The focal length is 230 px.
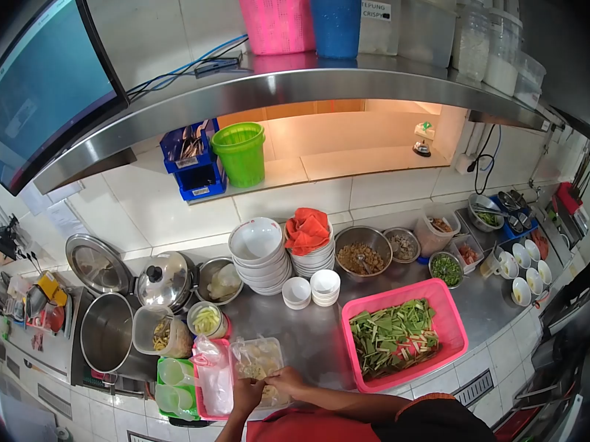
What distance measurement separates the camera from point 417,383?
3.761 feet

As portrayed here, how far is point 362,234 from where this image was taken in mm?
875

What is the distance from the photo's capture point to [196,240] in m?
0.807

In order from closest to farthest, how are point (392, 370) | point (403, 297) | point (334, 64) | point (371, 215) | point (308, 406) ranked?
point (334, 64)
point (308, 406)
point (392, 370)
point (403, 297)
point (371, 215)

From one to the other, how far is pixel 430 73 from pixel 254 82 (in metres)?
0.463

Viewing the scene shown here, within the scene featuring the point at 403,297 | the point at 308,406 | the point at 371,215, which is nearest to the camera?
the point at 308,406

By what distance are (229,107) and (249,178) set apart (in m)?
0.225

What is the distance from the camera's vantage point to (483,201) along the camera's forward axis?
0.832 metres

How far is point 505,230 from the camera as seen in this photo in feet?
2.436

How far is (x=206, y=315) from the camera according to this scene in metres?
0.703

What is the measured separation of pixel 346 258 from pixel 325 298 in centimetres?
20.6

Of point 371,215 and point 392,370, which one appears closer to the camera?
point 392,370

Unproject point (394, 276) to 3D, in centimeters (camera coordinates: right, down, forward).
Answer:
(43.2, 23.7, 89.5)

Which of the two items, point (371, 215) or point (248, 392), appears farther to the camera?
point (371, 215)

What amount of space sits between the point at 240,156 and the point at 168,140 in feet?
0.880

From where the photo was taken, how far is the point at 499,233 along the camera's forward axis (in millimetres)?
781

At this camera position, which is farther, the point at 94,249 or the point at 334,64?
the point at 94,249

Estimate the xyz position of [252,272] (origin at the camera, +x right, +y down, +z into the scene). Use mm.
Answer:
(-133, 161, 687)

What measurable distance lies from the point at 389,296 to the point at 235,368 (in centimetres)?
55.9

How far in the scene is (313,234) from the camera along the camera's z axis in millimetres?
706

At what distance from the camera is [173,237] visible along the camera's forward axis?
81.0 cm

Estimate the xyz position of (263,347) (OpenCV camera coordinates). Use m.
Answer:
(-0.098, 0.395, 0.628)

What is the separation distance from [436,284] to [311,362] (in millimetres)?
503
